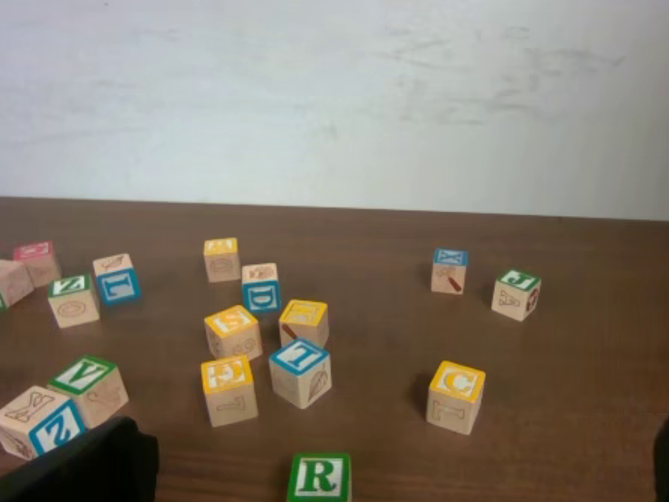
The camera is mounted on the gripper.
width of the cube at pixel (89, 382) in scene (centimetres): 4.1
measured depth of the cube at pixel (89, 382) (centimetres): 30.4
